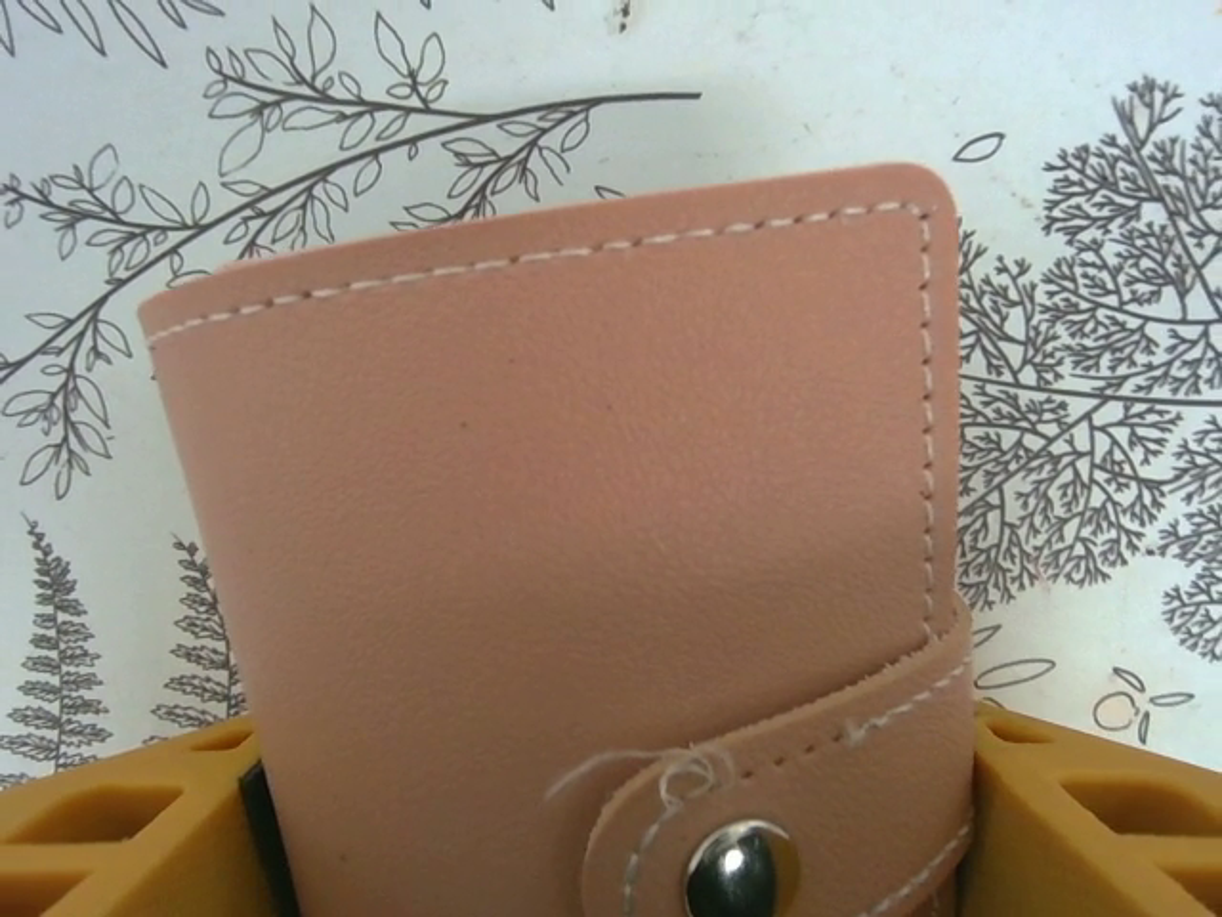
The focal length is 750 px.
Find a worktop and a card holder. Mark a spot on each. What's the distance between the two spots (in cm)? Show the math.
Worktop: pixel (1068, 153), depth: about 8.3 cm
Card holder: pixel (575, 537), depth: about 5.7 cm
Difference in the image plane: about 6.7 cm
Depth difference = 8.3 - 5.7 = 2.6 cm
Straight-line distance = sqrt(difference in the image plane^2 + depth difference^2) = sqrt(6.7^2 + 2.6^2) = 7.2 cm
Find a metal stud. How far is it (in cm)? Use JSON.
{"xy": [739, 872], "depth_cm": 5.7}
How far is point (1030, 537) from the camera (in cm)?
9.1
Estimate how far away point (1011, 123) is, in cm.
8.2
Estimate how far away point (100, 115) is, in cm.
8.2
